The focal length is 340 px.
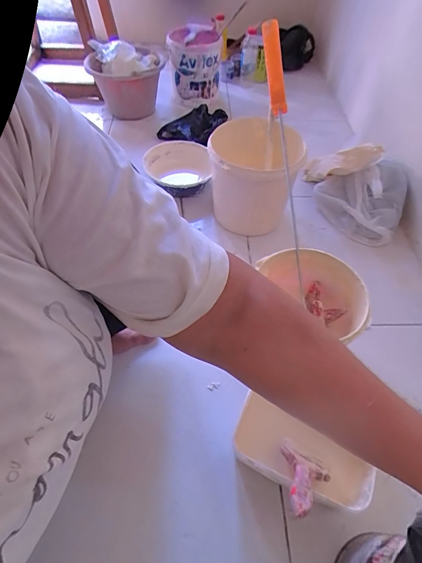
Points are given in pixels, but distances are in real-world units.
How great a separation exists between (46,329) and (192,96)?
3.488 ft

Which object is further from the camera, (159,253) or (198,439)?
(198,439)

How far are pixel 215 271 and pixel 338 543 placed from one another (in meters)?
0.475

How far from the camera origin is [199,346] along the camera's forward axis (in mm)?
298

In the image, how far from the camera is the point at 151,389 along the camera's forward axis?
0.610 meters

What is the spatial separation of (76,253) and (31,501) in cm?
16.4

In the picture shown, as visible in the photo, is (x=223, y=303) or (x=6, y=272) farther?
(x=223, y=303)

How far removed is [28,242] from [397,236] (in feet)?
2.751

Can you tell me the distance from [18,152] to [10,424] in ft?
0.525

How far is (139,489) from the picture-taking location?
1.686 feet

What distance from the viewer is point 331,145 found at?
1.094m

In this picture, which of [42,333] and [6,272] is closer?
[6,272]

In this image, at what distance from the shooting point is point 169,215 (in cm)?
25.4

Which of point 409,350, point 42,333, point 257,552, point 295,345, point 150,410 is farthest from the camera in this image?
point 409,350

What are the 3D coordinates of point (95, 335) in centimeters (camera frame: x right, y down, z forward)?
(-9.2, 4.3, 27.2)

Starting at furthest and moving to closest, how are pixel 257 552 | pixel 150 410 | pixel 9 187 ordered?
1. pixel 150 410
2. pixel 257 552
3. pixel 9 187

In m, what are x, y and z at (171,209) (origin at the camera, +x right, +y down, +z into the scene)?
(-0.030, -0.055, 0.257)

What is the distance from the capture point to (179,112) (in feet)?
3.757

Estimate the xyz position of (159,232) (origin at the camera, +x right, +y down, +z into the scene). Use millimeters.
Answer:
(-37, -34, 241)

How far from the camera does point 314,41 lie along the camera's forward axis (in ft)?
3.554

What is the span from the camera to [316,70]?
3.731 feet

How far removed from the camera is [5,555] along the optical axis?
0.685ft

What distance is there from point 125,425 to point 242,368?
36.4 cm
